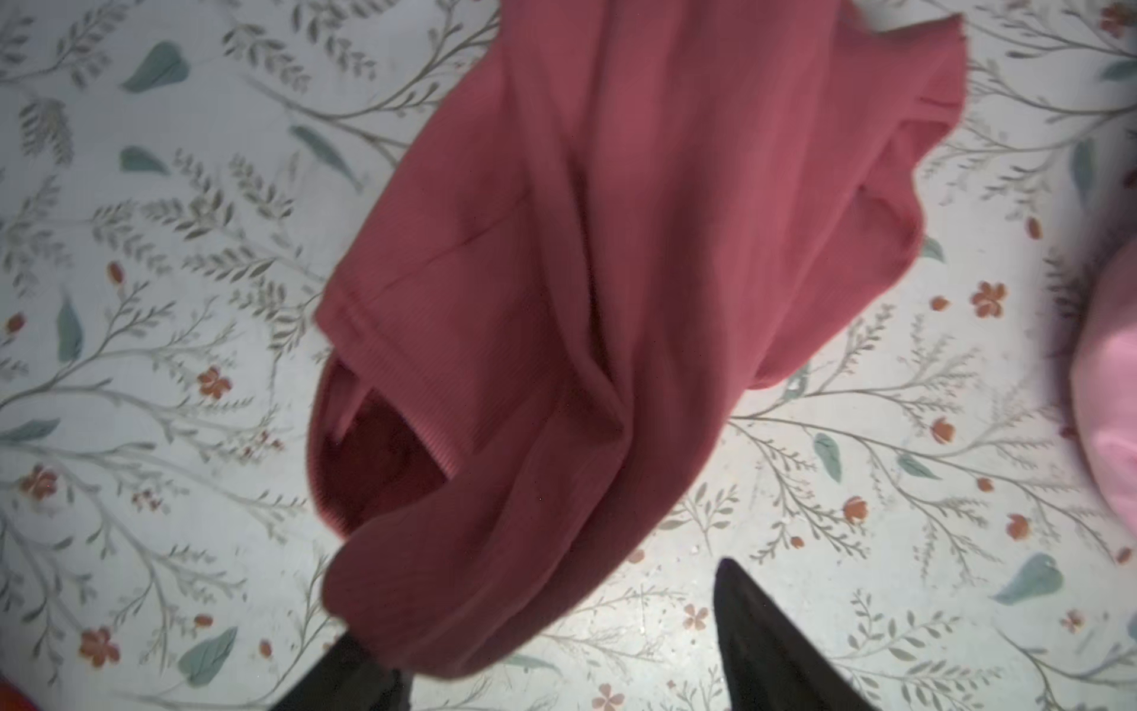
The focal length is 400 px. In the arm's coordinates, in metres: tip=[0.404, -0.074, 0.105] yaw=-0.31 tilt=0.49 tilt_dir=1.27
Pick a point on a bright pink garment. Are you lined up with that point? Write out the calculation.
Bright pink garment: pixel (645, 213)
Going straight down, the gripper lands at: (565, 477)
Gap right in the image ~ 0.026 m
Gap up in the image ~ 0.095 m
Image right, in the arm's axes = (cos(yaw), sin(yaw)) = (cos(-0.31), sin(-0.31)) = (0.952, -0.305)
Image up, in the arm's axes = (-sin(yaw), cos(yaw)) = (0.305, 0.952)
Move = gap right * image right + gap up * image up = 0.026 * (0.952, -0.305) + 0.095 * (0.305, 0.952) = (0.054, 0.083) m
Target = tip + move = (0.404, -0.074) + (0.054, 0.083) = (0.458, 0.009) m
Distance to move = sqrt(0.054**2 + 0.083**2) = 0.099 m
Lined up (within 0.02 m)? 0.099 >= 0.02, so no
